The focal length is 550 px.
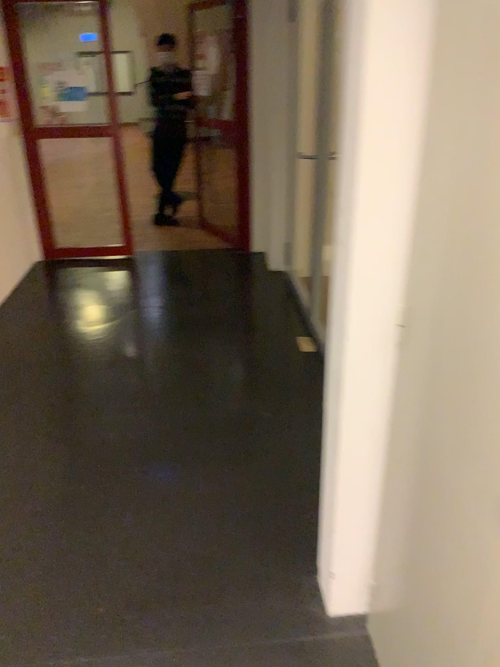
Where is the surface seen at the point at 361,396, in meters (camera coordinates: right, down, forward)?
(0.26, 0.16, 1.27)

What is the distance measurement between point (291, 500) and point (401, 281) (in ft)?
4.22

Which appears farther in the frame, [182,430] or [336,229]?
[182,430]

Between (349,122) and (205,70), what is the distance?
3.91m

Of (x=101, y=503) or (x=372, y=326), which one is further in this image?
(x=101, y=503)

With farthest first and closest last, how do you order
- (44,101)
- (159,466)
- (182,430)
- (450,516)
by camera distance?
(44,101), (182,430), (159,466), (450,516)

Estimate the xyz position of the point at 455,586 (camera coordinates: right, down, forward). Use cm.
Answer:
(36, 46, 97)

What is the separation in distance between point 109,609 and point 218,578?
34 centimetres

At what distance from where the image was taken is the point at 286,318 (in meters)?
3.70

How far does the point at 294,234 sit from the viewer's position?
4.42m

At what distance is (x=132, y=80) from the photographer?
440 cm

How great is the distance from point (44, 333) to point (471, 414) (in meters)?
3.10

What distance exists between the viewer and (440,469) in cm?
99

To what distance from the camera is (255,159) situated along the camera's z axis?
4.76m

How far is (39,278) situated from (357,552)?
12.2ft

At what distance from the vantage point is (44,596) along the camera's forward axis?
1689mm

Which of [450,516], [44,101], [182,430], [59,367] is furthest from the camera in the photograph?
[44,101]

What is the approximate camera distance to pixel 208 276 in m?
4.50

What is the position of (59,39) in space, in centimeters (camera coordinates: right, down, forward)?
(-145, -221, 426)

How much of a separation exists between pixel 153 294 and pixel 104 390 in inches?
54.7

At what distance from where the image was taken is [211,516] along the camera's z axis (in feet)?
6.59

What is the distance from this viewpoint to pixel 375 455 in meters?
1.29

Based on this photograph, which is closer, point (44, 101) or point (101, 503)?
point (101, 503)
